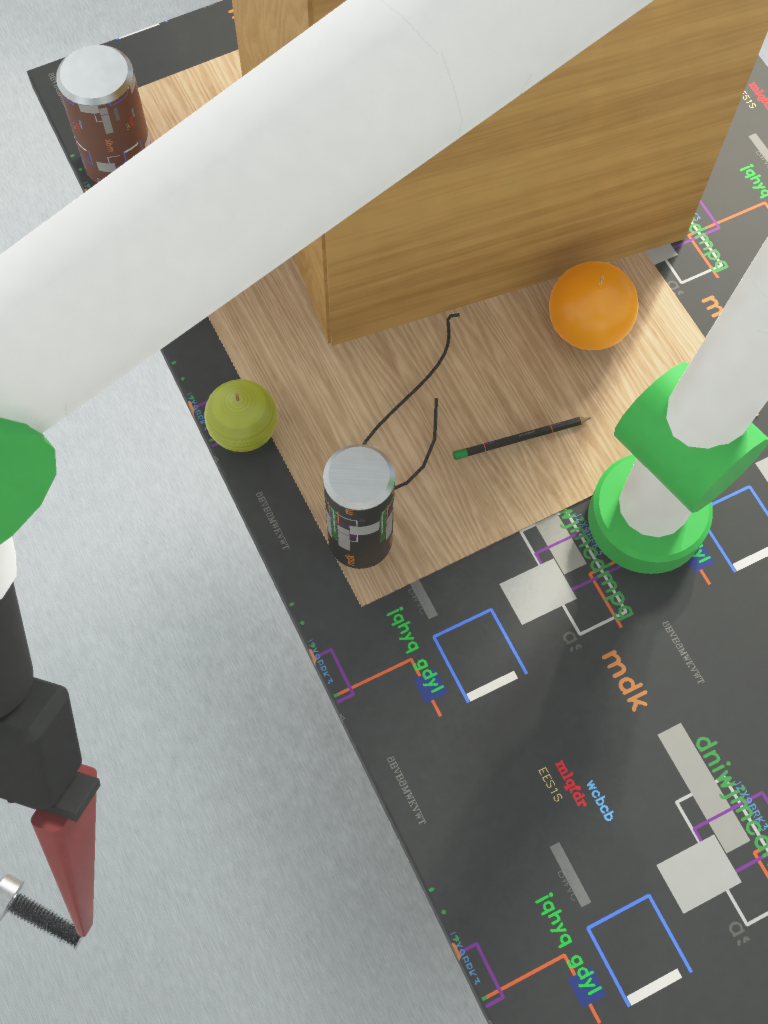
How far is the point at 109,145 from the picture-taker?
1.108 metres

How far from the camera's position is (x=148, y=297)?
0.406 metres

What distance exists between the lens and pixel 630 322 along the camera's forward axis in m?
1.066

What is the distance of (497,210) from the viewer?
39.54 inches

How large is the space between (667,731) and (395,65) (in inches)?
27.72

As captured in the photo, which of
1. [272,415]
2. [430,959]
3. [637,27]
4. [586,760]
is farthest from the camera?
[430,959]

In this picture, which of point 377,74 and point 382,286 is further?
point 382,286

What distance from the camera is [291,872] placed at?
1716 mm

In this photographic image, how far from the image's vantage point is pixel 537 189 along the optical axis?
0.997 m

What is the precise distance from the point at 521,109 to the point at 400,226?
135 mm

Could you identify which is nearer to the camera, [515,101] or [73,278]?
[73,278]

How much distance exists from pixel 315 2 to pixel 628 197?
15.91 inches

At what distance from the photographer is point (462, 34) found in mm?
385

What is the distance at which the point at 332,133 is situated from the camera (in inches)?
15.43

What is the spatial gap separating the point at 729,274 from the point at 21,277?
86.8 cm

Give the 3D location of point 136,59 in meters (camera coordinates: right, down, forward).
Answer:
(-0.245, -0.447, 1.232)

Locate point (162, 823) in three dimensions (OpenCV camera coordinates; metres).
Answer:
(-0.309, 0.434, 1.739)

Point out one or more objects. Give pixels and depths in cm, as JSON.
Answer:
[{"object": "bolt", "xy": [33, 911], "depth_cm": 63.7}, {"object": "pencil", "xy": [518, 437], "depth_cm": 106.7}]
